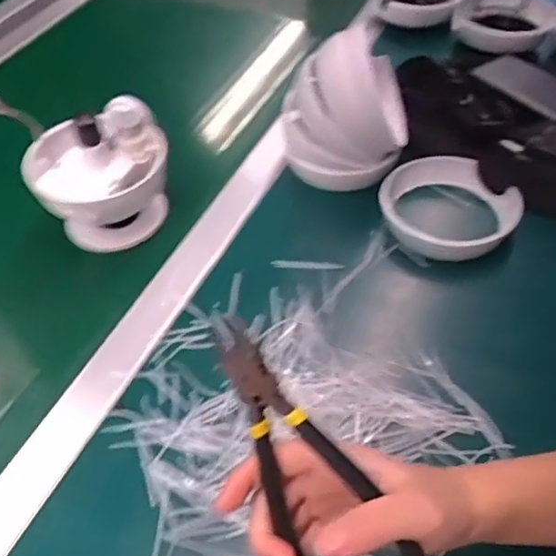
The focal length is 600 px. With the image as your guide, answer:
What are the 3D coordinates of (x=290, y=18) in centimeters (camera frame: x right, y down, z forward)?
(1.8, -37.2, 87.1)

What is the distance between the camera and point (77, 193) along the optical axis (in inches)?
19.81

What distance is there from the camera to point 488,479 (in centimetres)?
30.4

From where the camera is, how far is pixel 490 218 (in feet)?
1.897

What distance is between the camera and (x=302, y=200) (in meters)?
0.579

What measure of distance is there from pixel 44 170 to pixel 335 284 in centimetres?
27.4

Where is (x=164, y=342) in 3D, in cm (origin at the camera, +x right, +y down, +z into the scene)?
(-9.1, 5.2, 47.5)

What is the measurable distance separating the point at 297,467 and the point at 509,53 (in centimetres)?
61.5

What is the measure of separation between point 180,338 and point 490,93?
43.3 centimetres

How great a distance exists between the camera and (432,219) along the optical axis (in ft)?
1.934

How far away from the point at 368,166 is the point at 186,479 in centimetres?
33.3

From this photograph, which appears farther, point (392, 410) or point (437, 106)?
point (437, 106)

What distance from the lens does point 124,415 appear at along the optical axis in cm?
42.8

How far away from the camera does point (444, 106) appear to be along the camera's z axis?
654 millimetres

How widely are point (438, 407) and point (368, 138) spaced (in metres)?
0.258

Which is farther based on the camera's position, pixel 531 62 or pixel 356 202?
pixel 531 62

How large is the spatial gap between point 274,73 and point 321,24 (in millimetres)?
125

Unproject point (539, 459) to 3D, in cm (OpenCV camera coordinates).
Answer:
(14.4, 10.1, 32.8)

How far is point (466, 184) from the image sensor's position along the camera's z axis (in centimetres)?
58.6

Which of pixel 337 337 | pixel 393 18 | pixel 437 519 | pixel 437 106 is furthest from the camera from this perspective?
pixel 393 18

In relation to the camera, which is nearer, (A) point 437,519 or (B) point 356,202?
(A) point 437,519

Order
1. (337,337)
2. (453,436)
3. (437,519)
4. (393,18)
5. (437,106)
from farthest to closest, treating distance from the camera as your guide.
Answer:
(393,18)
(437,106)
(337,337)
(453,436)
(437,519)

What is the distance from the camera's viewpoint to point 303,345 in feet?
1.519
